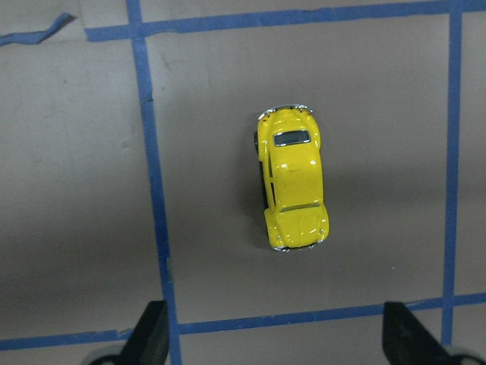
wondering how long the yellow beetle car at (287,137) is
Approximately 10.9cm
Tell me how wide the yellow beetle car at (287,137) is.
Approximately 4.4cm
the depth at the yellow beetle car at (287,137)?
Approximately 24.7cm
